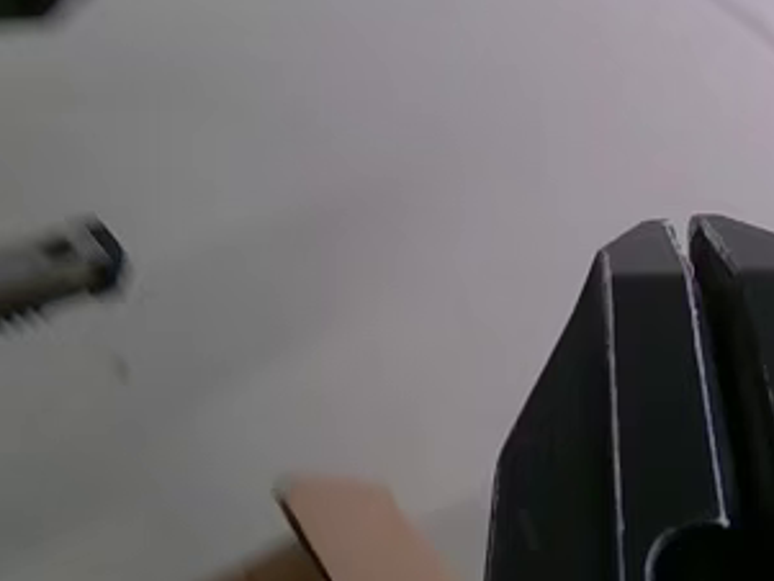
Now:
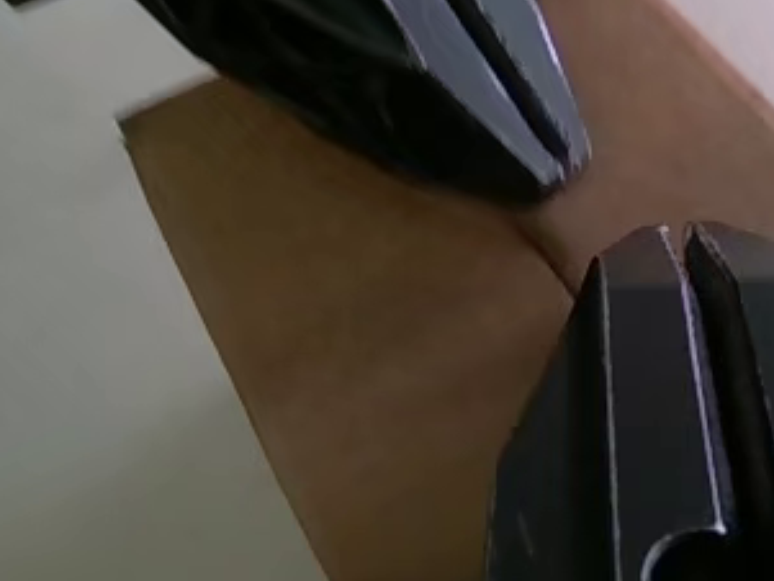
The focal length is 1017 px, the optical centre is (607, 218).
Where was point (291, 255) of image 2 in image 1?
out of view
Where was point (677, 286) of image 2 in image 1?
on the gripper
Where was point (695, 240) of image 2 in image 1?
on the gripper
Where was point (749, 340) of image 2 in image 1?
on the gripper
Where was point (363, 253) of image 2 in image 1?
out of view
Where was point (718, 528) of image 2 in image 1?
on the gripper
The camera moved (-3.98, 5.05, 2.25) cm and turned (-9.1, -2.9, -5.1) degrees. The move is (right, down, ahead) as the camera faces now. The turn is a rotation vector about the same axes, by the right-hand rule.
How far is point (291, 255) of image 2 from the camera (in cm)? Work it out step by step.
In image 1: out of view, so can't triangulate
Estimated depth ~ 11.1 cm
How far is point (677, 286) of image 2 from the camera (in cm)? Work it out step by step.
In image 1: it moves with the camera, so can't triangulate
Estimated depth ~ 8.6 cm
